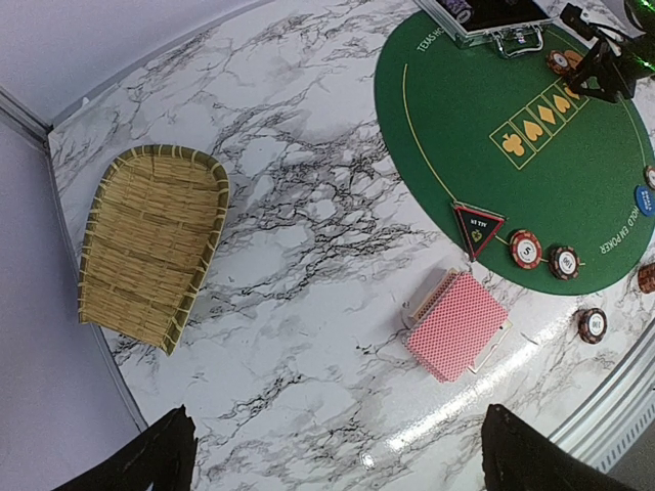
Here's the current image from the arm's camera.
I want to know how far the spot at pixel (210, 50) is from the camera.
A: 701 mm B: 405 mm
B
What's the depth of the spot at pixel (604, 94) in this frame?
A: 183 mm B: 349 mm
B
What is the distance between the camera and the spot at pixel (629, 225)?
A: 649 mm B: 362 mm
B
